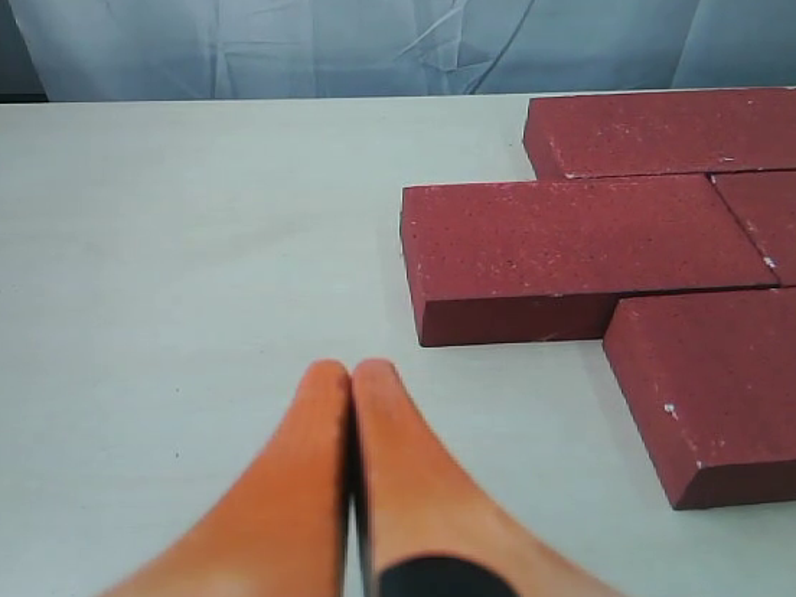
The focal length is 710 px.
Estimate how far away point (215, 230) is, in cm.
58.7
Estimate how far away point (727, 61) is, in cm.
77.6
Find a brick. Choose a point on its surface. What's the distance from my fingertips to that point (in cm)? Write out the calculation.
Where the fingertips would meet: at (352, 416), depth ≈ 12.0 cm
Brick: at (509, 260), depth ≈ 49.2 cm
Forward = object depth − fingertip depth = 49.2 − 12.0 = 37.2 cm
Right of the fingertips ≈ 11.4 cm
Down from the fingertips ≈ -0.9 cm
Distance = √(forward² + right² + down²) = √(37.2² + 11.4² + (-0.9)²) = 38.9 cm
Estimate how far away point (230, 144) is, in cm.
67.6
